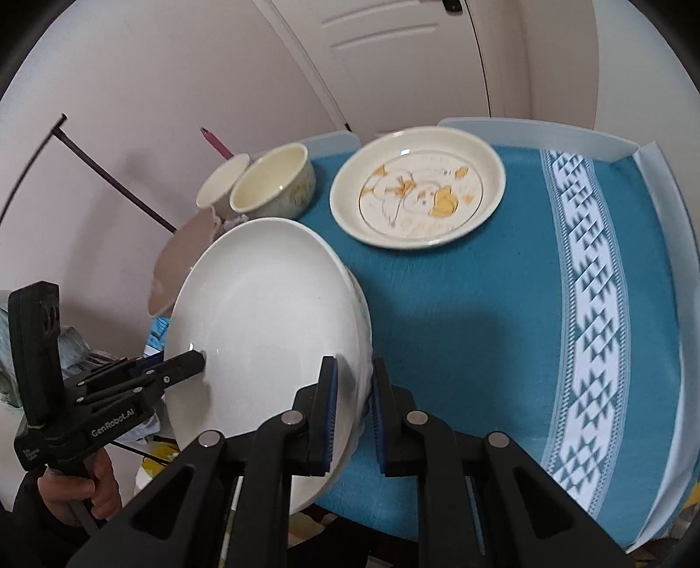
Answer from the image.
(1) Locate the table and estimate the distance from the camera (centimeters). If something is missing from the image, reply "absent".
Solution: 481,306, 17.5 centimetres
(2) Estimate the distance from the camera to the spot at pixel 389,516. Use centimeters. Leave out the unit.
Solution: 13.0
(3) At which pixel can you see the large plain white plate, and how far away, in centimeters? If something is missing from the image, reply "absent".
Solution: 267,315, 16.3 centimetres
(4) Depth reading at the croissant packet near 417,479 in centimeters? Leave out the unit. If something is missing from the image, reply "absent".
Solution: absent
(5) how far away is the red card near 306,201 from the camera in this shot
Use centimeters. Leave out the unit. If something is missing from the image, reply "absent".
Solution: absent
